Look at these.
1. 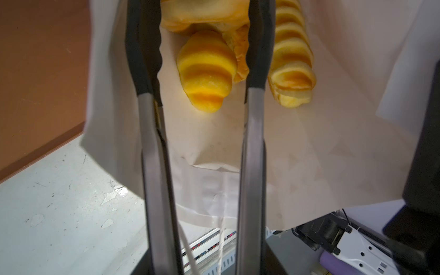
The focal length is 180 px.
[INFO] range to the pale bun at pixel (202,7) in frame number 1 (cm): 15
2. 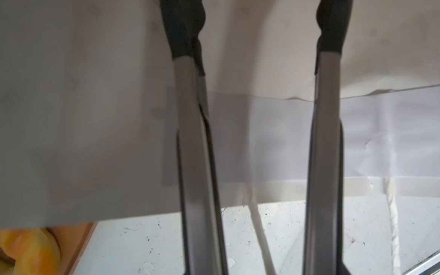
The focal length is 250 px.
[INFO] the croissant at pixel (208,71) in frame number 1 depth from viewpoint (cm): 18
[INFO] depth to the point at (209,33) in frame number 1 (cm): 18
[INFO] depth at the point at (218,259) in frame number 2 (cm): 6
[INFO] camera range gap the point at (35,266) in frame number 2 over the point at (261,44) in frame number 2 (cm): 8
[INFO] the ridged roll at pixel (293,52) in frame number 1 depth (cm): 17
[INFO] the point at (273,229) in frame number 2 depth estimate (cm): 25
